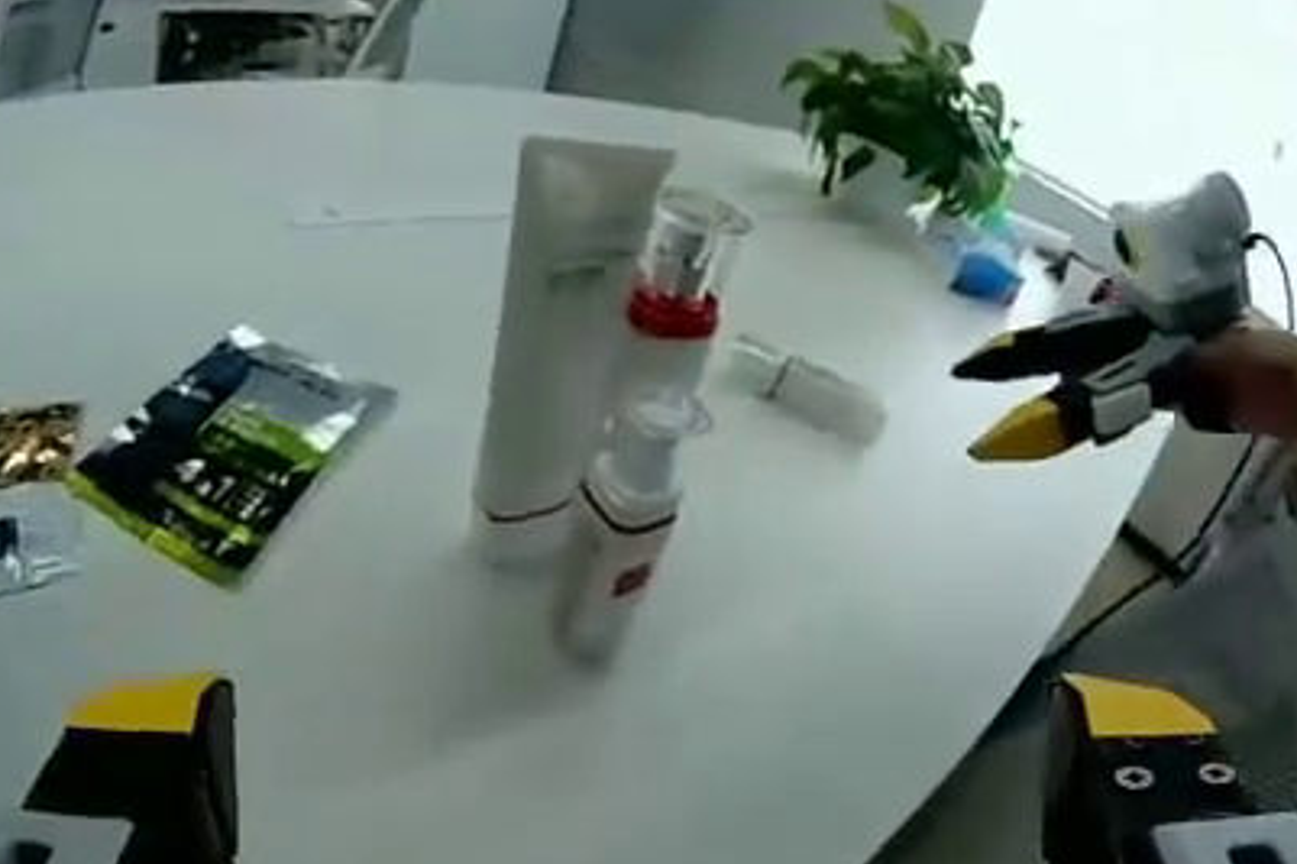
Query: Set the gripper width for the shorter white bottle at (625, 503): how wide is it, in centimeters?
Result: I'd estimate 3.5 centimeters.
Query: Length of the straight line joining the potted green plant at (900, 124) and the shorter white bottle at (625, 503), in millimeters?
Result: Just about 935 millimeters.
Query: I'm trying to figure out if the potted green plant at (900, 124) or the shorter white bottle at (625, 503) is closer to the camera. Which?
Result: Going with the shorter white bottle.
